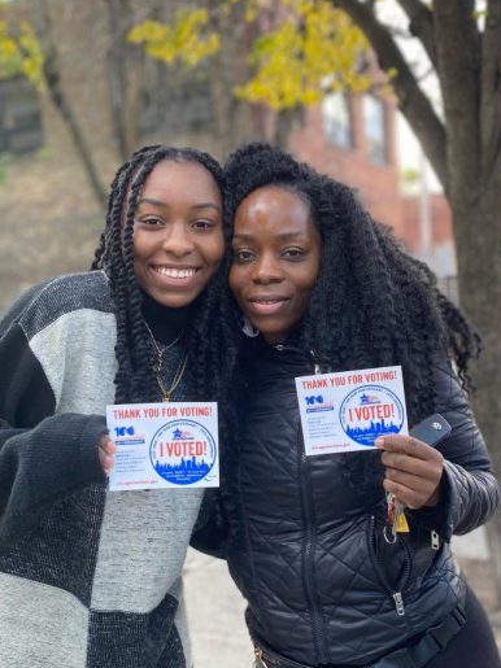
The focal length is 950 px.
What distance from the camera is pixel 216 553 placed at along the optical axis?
2.05 meters

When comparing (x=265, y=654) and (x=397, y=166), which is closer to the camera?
(x=265, y=654)

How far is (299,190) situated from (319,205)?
0.05 meters

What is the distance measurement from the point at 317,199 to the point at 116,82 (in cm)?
1328

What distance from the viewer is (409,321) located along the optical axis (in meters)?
1.98

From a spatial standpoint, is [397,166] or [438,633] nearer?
[438,633]

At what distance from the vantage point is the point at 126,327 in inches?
73.4

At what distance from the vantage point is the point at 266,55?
696 cm

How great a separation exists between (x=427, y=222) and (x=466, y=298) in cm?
1990

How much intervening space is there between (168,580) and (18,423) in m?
0.43

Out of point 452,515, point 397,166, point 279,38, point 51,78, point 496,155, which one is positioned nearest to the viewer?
point 452,515

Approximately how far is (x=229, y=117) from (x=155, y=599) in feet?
38.4

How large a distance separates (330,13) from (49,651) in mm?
5357

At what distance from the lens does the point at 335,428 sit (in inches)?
69.3

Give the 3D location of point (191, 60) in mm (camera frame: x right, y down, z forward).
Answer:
(-438, -2020, 7207)

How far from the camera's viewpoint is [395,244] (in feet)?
6.93

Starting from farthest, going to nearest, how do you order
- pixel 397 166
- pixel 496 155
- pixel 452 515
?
pixel 397 166
pixel 496 155
pixel 452 515

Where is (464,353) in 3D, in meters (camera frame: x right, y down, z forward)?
(0.50, 0.05, 2.23)

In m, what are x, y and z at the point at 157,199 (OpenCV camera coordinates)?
(-0.18, -0.26, 1.89)

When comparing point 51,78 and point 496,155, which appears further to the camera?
point 51,78

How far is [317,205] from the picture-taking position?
1.99m

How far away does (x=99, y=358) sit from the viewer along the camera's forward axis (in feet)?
6.00

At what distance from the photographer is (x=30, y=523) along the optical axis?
5.51ft
